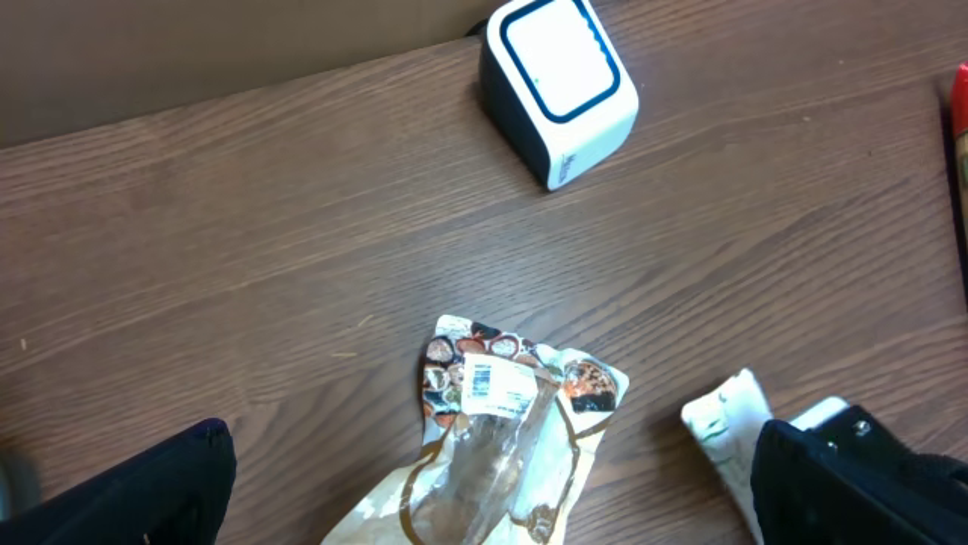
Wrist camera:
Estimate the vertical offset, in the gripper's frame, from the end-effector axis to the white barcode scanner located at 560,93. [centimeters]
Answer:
up 3.4 centimeters
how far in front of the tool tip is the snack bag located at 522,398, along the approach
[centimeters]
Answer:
18.1 centimeters
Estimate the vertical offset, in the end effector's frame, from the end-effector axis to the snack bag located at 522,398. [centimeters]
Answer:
down 14.1 centimeters
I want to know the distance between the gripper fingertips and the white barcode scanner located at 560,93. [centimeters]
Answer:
30.8 centimeters
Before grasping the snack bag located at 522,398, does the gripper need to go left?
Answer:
no
